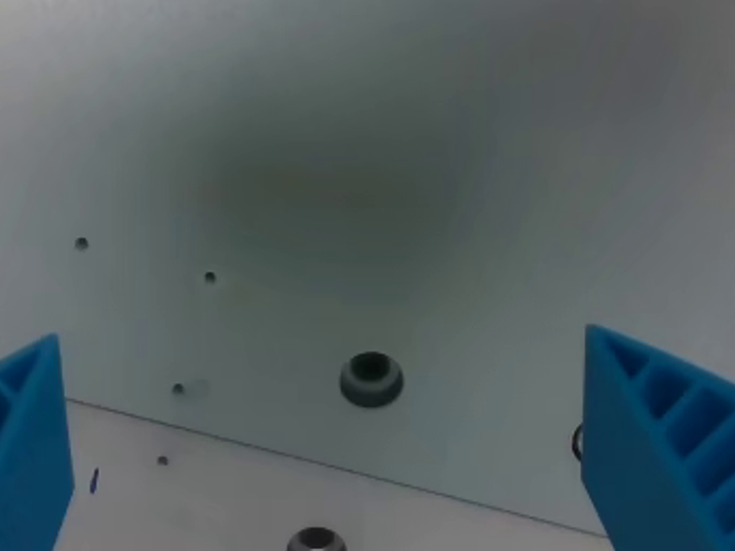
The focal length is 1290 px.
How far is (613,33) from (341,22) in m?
0.057

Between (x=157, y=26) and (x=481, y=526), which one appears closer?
(x=157, y=26)

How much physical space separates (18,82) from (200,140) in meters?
0.040

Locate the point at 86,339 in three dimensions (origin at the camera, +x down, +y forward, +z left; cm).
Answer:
(1.5, 29.7, 6.5)

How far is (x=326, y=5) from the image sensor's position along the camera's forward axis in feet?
0.876

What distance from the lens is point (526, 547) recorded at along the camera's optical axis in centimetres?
32.6

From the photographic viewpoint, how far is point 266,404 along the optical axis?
306mm

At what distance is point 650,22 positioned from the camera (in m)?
0.271

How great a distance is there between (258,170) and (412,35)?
44 millimetres

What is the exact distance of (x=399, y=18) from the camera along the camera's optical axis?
0.269m

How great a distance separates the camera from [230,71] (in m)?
0.272

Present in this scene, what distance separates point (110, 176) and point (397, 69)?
0.067m

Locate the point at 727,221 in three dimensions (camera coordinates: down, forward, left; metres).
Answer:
(-0.012, 0.292, -0.080)

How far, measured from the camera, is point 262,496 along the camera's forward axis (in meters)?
0.317

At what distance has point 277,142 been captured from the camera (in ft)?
0.916

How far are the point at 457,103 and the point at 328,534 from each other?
11.4cm

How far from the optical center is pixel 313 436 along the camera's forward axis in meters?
0.311

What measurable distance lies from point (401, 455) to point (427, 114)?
0.086m

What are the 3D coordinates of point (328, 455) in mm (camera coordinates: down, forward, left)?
(44, 313, 9)
